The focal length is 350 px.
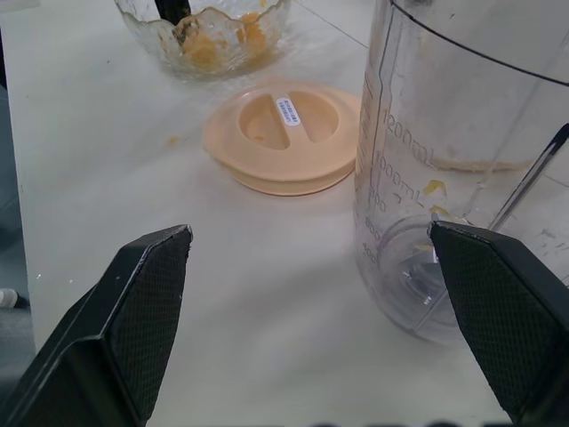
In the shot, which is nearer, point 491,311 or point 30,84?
point 491,311

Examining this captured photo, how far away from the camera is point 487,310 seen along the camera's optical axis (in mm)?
74

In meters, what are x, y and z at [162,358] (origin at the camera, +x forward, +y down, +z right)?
(0.077, 0.032, -0.026)

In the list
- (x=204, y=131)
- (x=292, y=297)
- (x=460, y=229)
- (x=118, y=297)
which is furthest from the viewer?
(x=204, y=131)

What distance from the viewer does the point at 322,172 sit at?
26.3cm

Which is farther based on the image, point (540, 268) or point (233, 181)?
point (233, 181)

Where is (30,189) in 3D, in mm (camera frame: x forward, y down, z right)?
(281, -20, -203)

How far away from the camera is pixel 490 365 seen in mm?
74

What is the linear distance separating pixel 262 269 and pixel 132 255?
15.4cm

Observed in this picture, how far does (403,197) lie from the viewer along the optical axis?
0.128 m

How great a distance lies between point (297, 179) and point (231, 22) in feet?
0.601

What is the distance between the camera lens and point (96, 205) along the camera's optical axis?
0.877ft

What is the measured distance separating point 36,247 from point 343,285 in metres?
0.214

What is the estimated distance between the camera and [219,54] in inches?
14.42

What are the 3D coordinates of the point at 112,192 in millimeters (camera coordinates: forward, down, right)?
(275, -17, -133)

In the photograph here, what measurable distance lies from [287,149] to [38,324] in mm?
200

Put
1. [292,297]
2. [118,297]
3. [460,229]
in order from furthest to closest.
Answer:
1. [292,297]
2. [460,229]
3. [118,297]

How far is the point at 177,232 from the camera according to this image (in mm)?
91

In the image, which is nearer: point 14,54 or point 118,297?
point 118,297

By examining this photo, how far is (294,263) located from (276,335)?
0.049m

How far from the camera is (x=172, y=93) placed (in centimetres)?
35.8

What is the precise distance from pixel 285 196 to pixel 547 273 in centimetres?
20.7

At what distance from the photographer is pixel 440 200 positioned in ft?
0.378
